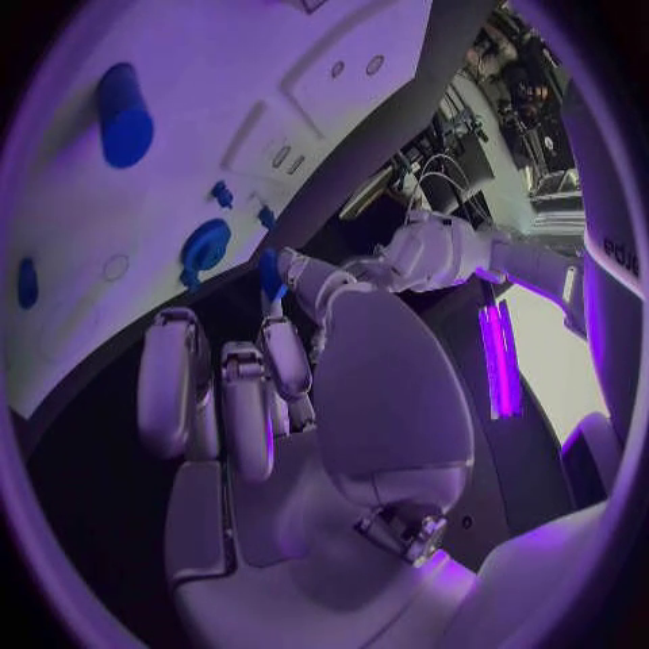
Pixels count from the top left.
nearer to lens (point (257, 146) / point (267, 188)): Point (257, 146).
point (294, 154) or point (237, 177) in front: Point (237, 177).
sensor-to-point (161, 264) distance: 137 millimetres.
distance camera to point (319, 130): 155 millimetres.
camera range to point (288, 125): 121 millimetres.
